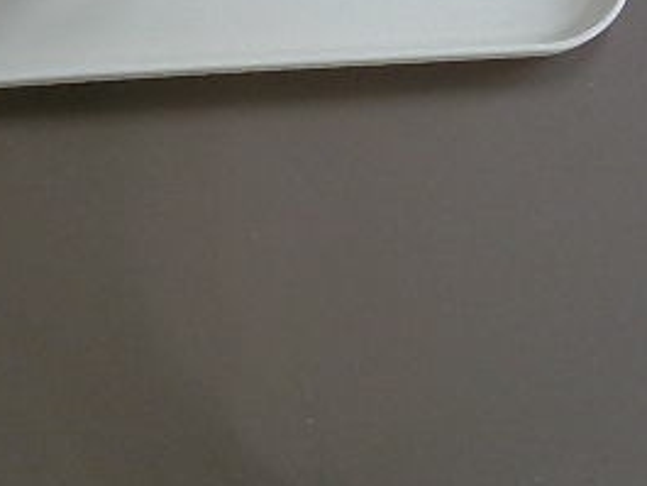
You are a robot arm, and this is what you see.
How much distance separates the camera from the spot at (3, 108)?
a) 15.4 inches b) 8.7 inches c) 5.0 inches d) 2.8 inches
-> a)
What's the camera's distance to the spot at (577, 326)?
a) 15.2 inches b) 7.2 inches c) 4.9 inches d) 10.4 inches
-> a)
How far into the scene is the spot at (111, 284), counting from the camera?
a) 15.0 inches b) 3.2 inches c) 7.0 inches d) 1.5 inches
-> a)
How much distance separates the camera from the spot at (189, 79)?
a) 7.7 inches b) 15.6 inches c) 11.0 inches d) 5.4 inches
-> b)
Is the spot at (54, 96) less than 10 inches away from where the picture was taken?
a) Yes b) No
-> b)
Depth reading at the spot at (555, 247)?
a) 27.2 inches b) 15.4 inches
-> b)
